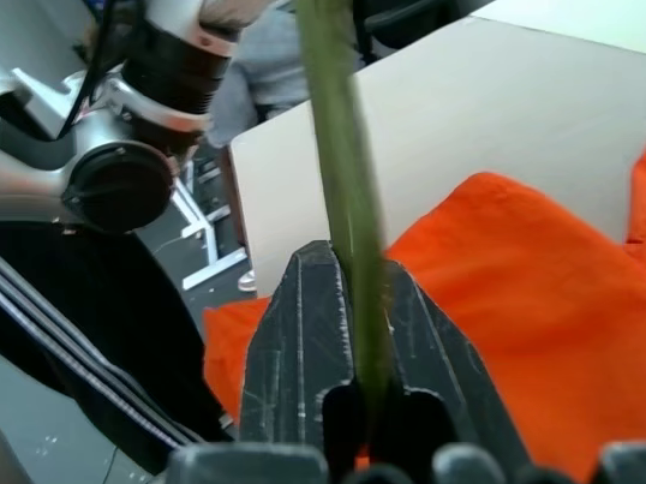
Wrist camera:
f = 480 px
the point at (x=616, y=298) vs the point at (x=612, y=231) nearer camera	point at (x=616, y=298)
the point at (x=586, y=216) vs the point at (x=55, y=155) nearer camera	point at (x=55, y=155)
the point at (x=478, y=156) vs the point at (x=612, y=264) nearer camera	point at (x=612, y=264)
